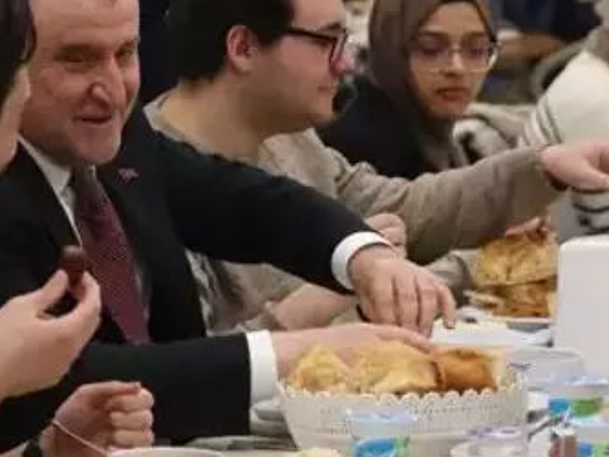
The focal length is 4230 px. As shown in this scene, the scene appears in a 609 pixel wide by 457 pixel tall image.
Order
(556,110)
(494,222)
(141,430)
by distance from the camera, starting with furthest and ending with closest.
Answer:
1. (556,110)
2. (494,222)
3. (141,430)

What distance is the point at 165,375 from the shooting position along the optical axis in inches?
216

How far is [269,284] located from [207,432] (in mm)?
1674

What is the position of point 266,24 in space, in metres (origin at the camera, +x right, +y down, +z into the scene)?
(-0.07, -0.35, 7.28)

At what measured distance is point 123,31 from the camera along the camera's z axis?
596 centimetres

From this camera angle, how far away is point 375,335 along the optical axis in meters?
5.58

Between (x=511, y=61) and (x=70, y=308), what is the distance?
8.26 metres

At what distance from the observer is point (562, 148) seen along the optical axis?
24.4 ft

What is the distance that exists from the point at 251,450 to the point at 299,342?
0.58 ft

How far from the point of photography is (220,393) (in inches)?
217

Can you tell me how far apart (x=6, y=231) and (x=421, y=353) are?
589mm

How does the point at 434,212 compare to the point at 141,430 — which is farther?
the point at 434,212

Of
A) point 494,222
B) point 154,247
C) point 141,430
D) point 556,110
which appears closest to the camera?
point 141,430

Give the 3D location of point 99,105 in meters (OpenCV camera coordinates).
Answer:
(-0.28, -0.17, 5.80)

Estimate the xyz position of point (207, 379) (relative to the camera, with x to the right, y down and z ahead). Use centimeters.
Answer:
(-13, 20, 550)

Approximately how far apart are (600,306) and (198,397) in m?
0.99

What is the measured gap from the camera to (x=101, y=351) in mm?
5579

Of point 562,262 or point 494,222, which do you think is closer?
point 562,262

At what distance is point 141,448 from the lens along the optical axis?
5.09m

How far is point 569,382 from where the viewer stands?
536 centimetres

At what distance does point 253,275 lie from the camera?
23.7ft

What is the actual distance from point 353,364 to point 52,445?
17.8 inches

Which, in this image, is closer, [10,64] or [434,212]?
[10,64]
